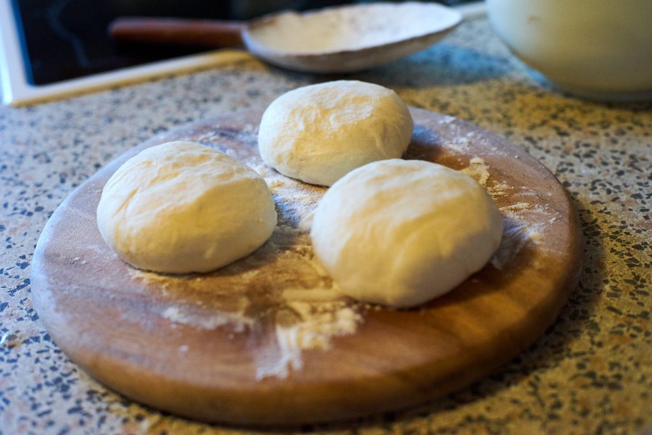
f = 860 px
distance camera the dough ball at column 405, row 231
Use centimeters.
46.4 cm

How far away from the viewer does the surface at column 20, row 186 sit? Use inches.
26.0 in

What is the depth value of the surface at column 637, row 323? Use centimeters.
48.1 cm

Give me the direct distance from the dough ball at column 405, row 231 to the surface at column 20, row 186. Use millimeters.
341 mm

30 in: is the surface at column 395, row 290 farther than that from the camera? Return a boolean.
false

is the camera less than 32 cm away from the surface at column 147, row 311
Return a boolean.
false

